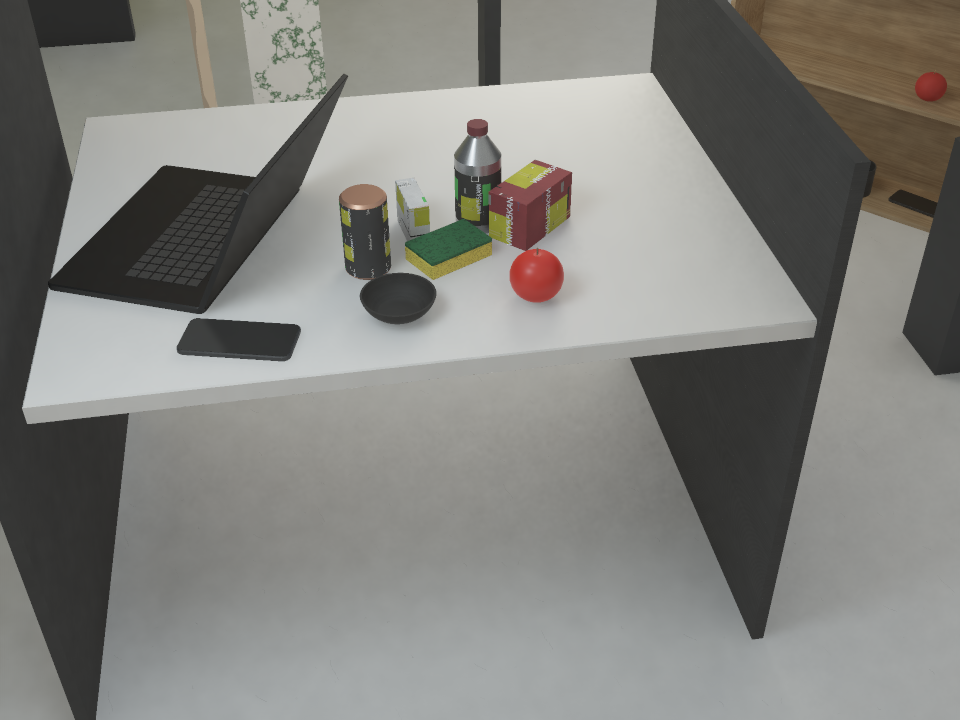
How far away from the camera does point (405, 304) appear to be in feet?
5.227

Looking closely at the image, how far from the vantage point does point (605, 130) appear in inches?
78.75

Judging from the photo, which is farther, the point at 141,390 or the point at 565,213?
the point at 565,213

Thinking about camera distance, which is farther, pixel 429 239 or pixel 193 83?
pixel 193 83

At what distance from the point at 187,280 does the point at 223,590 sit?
2.231 feet

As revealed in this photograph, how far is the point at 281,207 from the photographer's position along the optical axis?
5.789 ft

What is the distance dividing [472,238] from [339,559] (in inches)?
29.08

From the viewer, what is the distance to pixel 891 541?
7.027ft

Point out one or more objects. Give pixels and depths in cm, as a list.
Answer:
- can (365, 231): 159.3 cm
- sponge (448, 249): 165.4 cm

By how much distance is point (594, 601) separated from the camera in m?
2.036

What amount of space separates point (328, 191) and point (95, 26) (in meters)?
2.475

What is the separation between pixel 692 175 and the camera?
1.876 m

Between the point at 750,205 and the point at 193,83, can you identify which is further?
the point at 193,83

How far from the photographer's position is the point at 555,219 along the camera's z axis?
174.0cm

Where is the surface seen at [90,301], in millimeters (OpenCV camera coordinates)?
(-541, -81, 1611)

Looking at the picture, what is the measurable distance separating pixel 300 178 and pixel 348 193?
22.5 centimetres

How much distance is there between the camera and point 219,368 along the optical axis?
149.2 centimetres

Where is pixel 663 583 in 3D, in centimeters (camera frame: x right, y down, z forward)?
(32.7, 39.8, 206.7)
